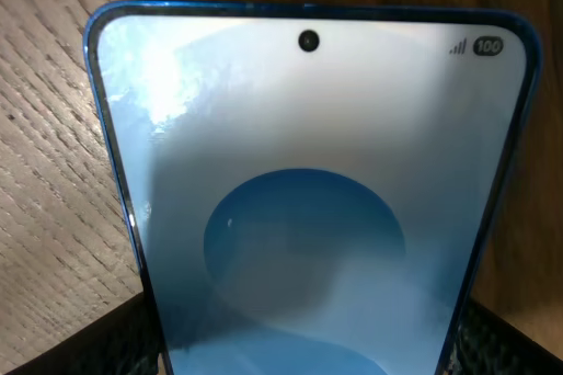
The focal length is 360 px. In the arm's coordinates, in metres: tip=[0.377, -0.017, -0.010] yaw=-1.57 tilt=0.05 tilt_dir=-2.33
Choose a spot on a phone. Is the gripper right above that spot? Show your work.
Phone: pixel (312, 123)
Going straight down, the gripper lands at: (304, 314)
Offset right in the image ≈ 0.001 m
Offset up in the image ≈ 0.055 m
Image right, in the arm's axes = (cos(yaw), sin(yaw)) = (cos(-1.57), sin(-1.57)) = (0.001, -1.000)
Image up, in the arm's axes = (-sin(yaw), cos(yaw)) = (1.000, 0.001)
Move = offset right × image right + offset up × image up = 0.001 × (0.001, -1.000) + 0.055 × (1.000, 0.001) = (0.055, -0.001) m
Goal = tip + move = (0.377, -0.017) + (0.055, -0.001) = (0.432, -0.018) m
Length of the move = √(0.055² + (-0.001)²) = 0.055 m
Lined up (within 0.02 m)? 0.055 ≥ 0.02, so no
